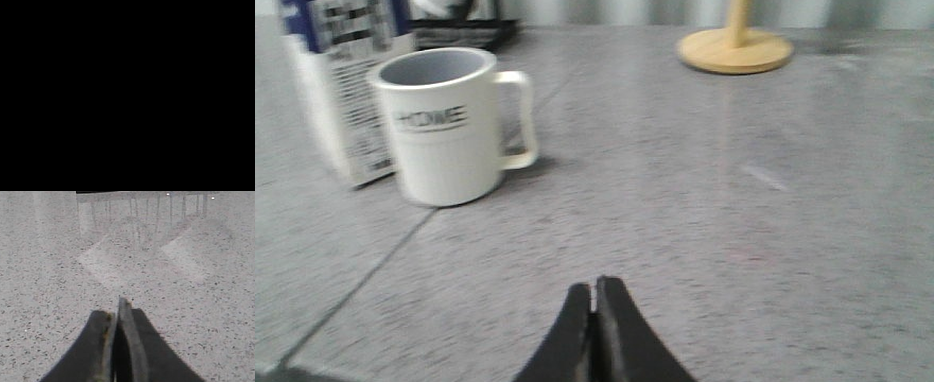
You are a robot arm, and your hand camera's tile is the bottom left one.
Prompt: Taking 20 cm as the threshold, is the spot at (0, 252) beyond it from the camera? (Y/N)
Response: Y

